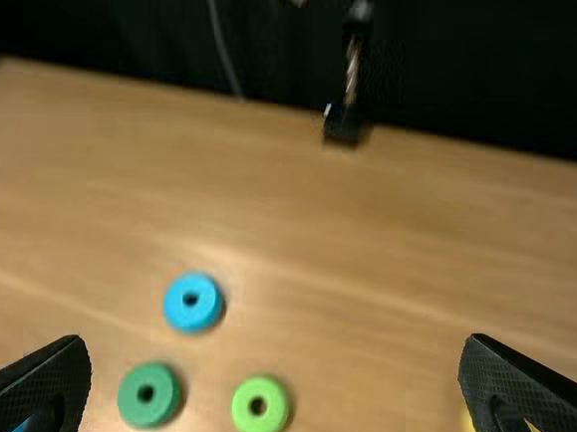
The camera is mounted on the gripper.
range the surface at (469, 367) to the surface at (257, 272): 34.6 cm
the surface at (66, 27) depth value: 70.0 cm
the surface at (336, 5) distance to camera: 50.4 cm
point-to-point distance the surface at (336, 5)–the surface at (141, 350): 48.0 cm
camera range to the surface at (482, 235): 43.2 cm
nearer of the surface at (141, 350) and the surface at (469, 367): the surface at (469, 367)
